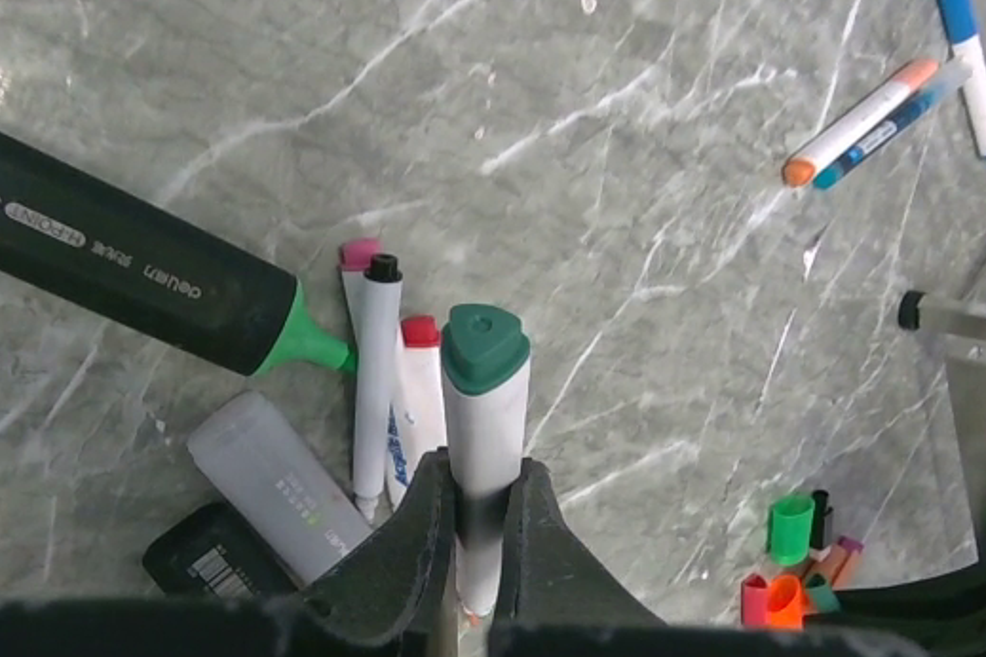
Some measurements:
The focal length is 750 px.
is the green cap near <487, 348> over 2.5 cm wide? nope
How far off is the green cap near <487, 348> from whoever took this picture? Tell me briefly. Estimated at 10.2 cm.
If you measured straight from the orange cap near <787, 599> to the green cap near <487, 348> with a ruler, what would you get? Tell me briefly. 35.2 cm or so.
